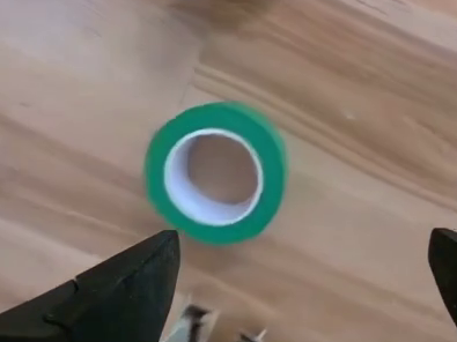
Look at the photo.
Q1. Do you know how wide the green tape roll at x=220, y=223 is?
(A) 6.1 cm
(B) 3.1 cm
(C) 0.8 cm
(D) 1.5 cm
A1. (A)

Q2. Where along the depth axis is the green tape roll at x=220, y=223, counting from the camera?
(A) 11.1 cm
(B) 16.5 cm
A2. (B)

